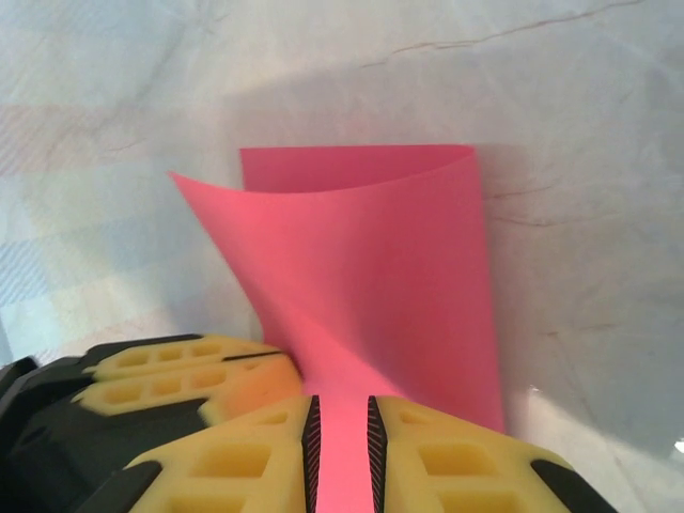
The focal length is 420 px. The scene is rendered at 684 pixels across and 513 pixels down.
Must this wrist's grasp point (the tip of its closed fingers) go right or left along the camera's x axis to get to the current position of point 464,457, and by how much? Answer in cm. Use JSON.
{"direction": "right", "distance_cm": 1.9}

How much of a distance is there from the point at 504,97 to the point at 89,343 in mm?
323

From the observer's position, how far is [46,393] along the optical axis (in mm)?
127

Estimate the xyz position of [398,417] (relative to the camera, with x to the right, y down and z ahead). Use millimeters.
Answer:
(11, 29, 77)

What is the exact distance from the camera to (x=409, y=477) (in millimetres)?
58

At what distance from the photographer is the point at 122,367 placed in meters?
0.141

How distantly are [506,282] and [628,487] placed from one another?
0.160 feet

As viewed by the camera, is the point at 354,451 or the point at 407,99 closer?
the point at 407,99

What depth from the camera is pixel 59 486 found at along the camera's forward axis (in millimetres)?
107

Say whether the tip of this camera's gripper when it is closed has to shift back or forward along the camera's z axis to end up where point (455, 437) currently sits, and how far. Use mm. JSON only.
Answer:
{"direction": "back", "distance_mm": 24}

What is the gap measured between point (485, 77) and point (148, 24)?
0.129 metres

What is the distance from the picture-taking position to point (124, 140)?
0.613ft

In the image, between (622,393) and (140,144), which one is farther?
(140,144)

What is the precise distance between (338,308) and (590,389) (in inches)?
2.57

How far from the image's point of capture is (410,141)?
0.097 meters

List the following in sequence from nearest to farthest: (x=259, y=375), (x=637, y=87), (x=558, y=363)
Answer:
1. (x=637, y=87)
2. (x=558, y=363)
3. (x=259, y=375)

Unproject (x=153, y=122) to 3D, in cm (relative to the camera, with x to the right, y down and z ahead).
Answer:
(-7.3, -5.4, 16.7)

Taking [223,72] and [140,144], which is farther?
[140,144]

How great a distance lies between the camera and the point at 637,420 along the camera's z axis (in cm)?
8.2

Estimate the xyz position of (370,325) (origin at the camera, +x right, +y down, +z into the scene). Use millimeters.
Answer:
(9, 19, 116)

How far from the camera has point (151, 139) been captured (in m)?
0.172

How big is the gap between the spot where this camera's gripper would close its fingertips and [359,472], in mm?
60

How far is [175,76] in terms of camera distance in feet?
0.488

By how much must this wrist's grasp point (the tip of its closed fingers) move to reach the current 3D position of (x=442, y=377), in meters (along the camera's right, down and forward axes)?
(0.025, -0.005, 0.013)

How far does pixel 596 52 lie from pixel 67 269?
0.324m

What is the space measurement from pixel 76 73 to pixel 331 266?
17.3 centimetres

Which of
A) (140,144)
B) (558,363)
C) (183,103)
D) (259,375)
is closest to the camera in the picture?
(558,363)
